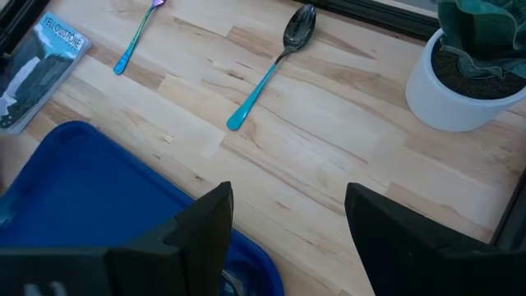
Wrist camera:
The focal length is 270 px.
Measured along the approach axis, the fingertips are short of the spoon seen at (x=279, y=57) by 31.4 centimetres.
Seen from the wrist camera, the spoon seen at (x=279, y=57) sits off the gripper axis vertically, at 4.7 centimetres up.
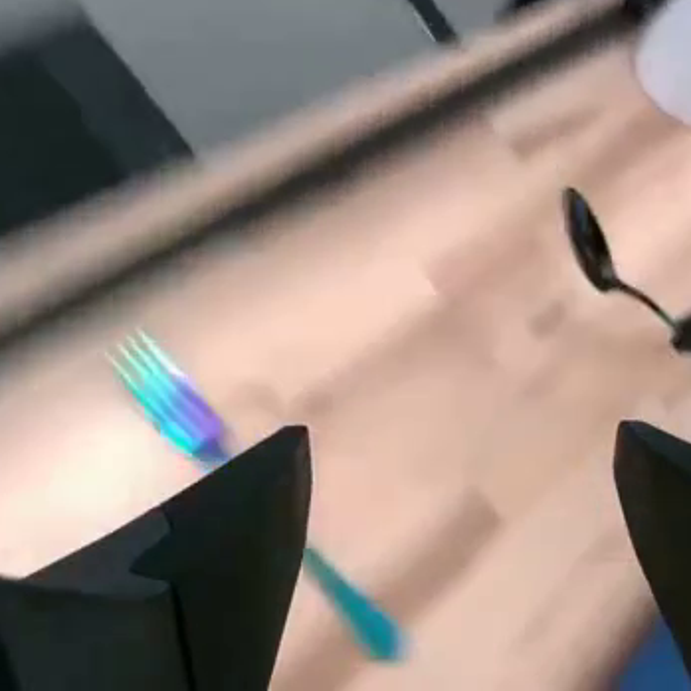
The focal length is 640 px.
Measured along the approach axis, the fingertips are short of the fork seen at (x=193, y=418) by 20.1 centimetres.
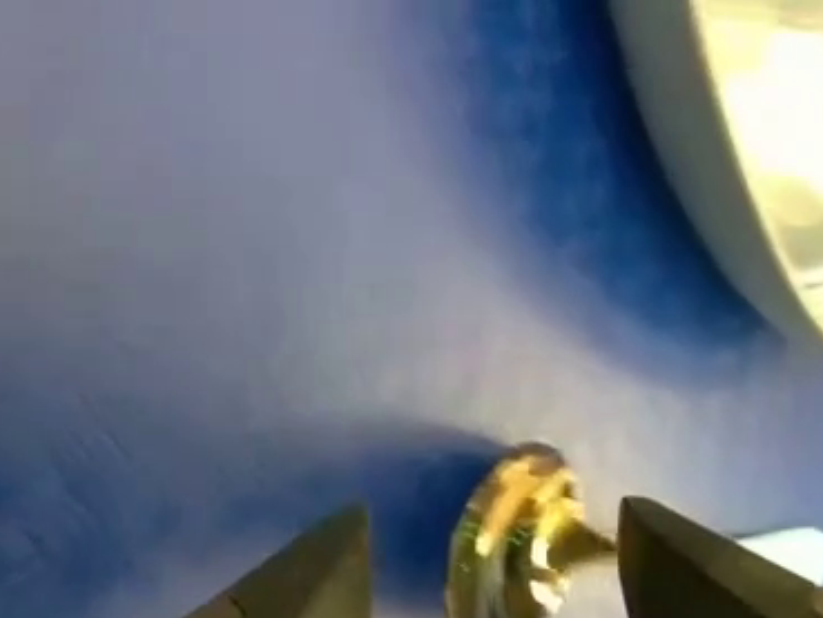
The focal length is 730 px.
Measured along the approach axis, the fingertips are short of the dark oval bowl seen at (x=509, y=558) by 1.7 centimetres.
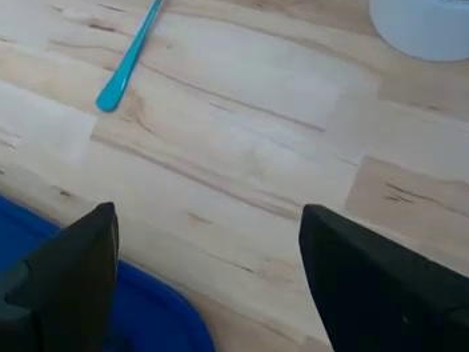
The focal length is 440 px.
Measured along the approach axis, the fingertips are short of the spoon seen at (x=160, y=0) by 32.0 centimetres.
